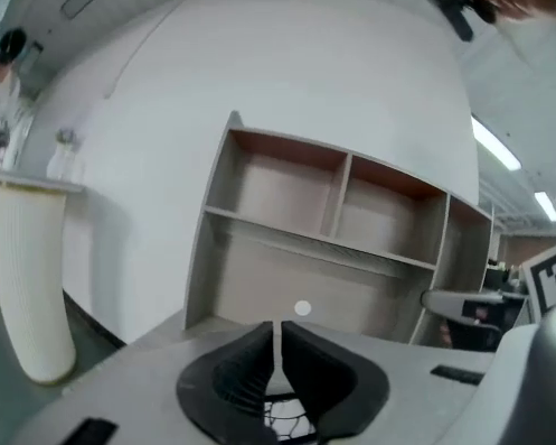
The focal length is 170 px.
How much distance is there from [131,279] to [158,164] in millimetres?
417

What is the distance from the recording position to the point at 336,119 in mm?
476

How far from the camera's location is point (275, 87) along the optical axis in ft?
1.57

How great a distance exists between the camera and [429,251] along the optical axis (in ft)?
1.18

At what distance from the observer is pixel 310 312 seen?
450 millimetres

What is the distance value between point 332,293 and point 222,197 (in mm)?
407

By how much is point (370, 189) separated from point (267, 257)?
0.35 meters

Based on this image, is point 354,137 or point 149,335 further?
point 354,137

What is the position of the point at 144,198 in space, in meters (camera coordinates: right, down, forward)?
(-0.440, -0.087, 0.474)

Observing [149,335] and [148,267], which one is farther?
[148,267]

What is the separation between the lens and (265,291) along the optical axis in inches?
18.11

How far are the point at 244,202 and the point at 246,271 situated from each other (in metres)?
0.20

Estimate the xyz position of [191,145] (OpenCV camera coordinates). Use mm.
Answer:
(-266, -247, 477)

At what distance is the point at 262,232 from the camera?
454 millimetres

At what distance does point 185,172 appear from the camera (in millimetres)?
476

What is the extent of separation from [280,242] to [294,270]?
9.1 cm

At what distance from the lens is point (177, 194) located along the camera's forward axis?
1.555ft

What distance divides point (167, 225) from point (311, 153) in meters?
0.47

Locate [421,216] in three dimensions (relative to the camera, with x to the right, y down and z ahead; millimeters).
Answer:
(423, -25, 419)

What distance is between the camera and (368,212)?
45.8 centimetres
